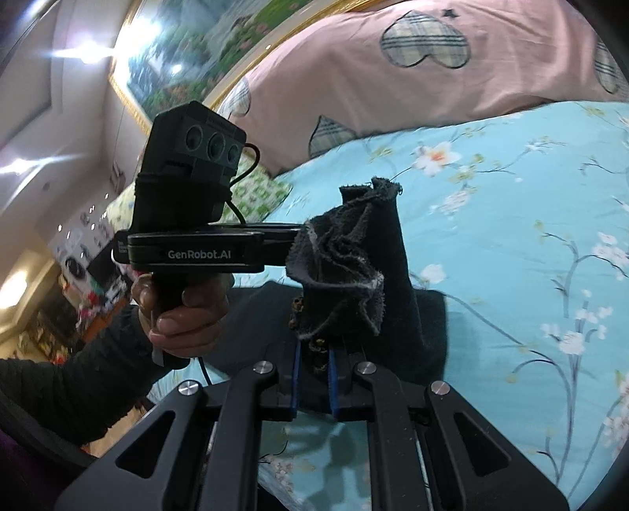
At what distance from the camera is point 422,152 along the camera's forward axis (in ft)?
1.461

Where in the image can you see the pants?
(349, 272)

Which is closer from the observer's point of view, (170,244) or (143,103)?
(170,244)

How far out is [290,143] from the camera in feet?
2.266

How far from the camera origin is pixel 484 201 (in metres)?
0.271

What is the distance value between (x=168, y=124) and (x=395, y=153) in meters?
0.507

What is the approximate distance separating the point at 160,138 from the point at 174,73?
1.388 meters

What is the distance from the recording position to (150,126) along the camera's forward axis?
1.186 meters

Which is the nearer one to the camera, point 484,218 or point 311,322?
point 311,322

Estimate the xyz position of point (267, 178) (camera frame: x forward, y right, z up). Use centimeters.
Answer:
(72.0, -13.9, 25.1)

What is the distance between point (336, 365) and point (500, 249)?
0.791ft

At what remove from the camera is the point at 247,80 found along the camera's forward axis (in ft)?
1.956

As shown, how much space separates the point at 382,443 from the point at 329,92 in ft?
2.196

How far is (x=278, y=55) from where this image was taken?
49.9 cm

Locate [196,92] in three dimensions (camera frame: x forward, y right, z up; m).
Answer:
(0.911, -0.589, 0.847)

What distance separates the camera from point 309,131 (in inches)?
25.06

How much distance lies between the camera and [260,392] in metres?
0.071
